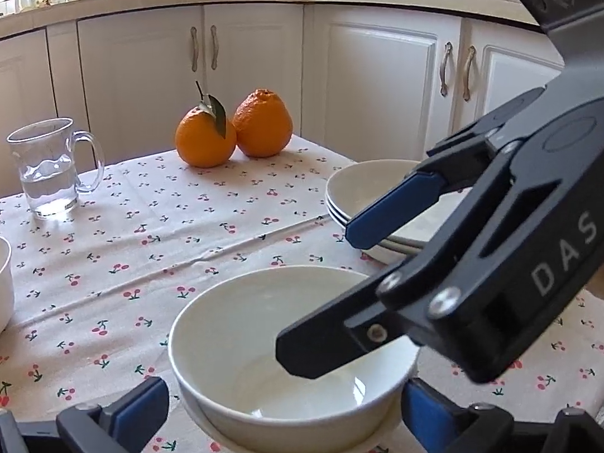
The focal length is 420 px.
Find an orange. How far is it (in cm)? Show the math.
Position in the image: (263, 122)
Edge pixels: (237, 143), (286, 108)
Size in pixels = √((286 − 237)² + (143 − 108)²) = 60 px
Actual size ≈ 8.0 cm
Depth = focal length × actual size ÷ size in pixels = 420 × 8.0 ÷ 60 = 56.0 cm
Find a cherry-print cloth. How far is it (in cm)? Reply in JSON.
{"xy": [105, 279], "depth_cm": 32.0}
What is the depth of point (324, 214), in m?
0.415
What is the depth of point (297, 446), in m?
0.125
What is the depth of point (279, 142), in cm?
53.4
